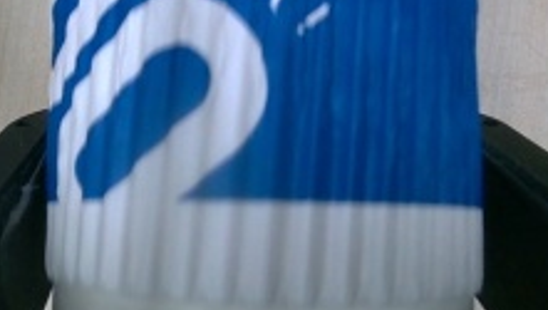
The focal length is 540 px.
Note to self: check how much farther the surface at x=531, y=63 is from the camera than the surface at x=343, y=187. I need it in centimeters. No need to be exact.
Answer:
About 13 cm
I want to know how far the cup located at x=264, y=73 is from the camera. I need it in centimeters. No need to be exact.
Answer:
About 5 cm
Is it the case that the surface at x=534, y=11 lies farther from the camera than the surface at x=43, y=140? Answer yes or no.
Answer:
Yes
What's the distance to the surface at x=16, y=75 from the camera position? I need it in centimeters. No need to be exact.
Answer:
About 16 cm
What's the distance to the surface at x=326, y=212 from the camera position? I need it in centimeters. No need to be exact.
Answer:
About 5 cm
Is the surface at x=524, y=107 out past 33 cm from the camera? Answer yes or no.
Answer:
No
